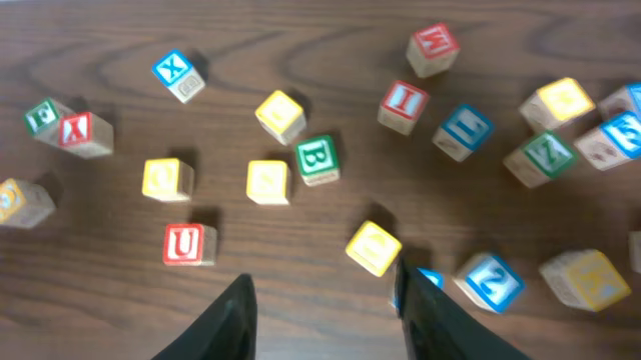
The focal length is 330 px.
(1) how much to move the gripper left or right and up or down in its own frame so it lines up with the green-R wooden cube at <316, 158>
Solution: 0.1 cm left / 2.2 cm down.
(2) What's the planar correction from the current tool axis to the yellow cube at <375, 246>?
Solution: 4.1 cm right / 7.3 cm down.
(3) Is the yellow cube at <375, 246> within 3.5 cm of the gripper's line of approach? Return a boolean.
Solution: False
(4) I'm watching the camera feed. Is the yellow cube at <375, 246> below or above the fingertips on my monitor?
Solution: Above.
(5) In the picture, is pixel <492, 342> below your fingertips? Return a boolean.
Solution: True.
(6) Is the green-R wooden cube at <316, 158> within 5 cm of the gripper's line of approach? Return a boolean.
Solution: True
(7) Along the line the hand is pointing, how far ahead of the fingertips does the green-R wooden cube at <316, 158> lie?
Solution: Roughly 17.2 cm.
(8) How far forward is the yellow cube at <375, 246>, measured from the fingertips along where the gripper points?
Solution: Roughly 12.4 cm.
